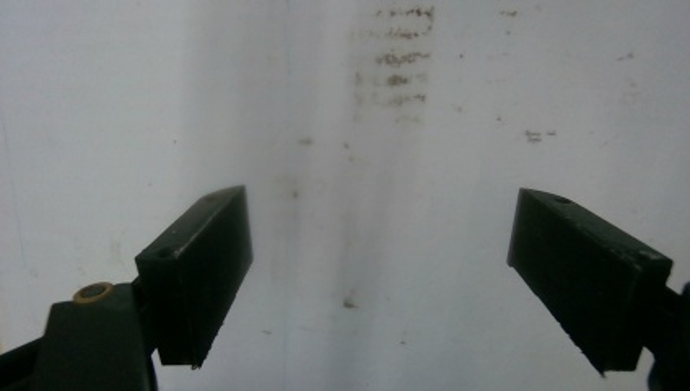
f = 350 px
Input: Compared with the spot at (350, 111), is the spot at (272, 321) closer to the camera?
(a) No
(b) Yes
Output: a
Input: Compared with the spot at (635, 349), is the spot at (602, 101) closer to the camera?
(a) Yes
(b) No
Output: b
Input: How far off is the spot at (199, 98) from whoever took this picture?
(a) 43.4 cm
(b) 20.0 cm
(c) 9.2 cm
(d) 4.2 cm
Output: b
